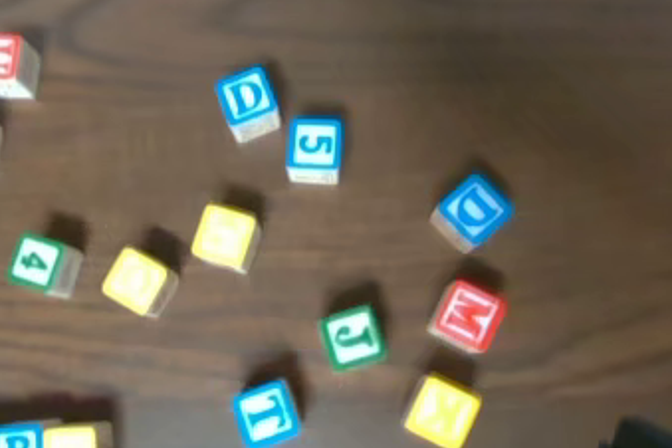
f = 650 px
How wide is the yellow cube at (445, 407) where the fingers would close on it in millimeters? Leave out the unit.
31
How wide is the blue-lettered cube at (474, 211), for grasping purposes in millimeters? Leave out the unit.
38
